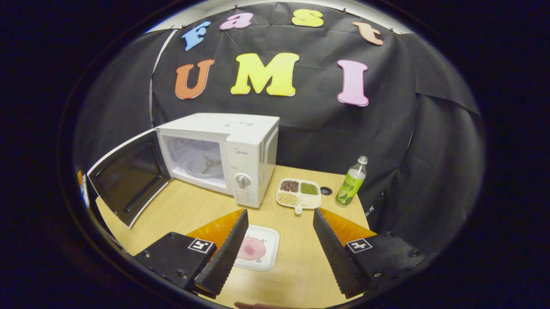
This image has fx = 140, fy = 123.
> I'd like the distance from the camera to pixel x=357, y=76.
0.451 m
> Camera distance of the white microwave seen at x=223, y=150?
0.326 m
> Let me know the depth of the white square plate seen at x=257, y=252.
0.243 m
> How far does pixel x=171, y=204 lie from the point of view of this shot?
0.343 m
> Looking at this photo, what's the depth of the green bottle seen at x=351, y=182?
0.369 m
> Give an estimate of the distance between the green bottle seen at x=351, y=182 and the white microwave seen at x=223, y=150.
0.380 m
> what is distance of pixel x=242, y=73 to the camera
0.555 m
